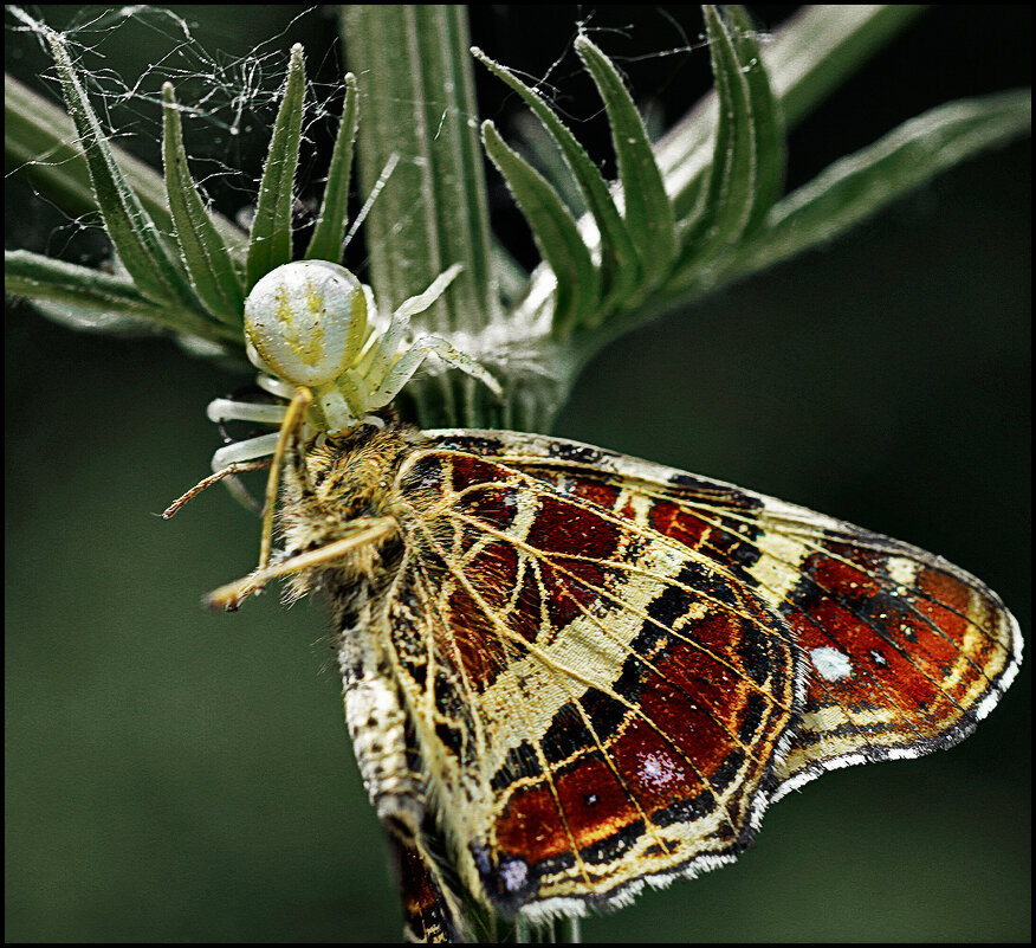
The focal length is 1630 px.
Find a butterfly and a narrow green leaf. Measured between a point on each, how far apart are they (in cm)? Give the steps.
Butterfly: pixel (601, 655), depth ≈ 4.6 cm
Narrow green leaf: pixel (121, 200), depth ≈ 4.3 cm
Gap across the image ≈ 1.8 cm
Depth gap = 4.6 - 4.3 = 0.3 cm
Distance = √(gap across the image² + depth gap²) = √(1.8² + 0.3²) = 1.8 cm
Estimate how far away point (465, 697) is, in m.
0.045
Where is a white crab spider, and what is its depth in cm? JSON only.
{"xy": [329, 353], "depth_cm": 4.5}
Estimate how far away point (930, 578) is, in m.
0.048
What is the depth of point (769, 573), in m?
0.048
